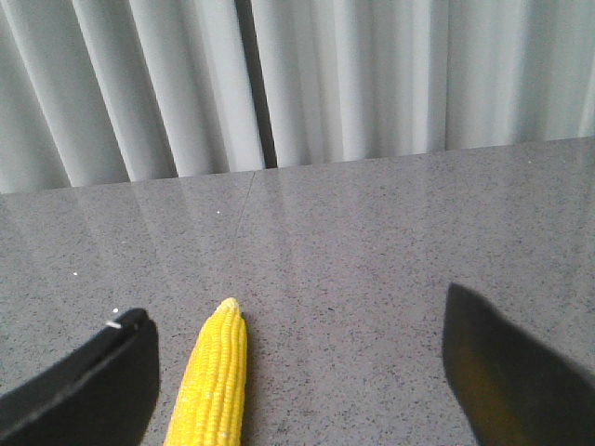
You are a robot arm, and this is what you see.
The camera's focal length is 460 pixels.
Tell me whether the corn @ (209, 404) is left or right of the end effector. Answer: left
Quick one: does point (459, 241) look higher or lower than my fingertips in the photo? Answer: higher
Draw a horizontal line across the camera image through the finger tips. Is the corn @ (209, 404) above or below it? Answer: below
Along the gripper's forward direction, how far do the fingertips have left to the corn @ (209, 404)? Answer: 0.154 m
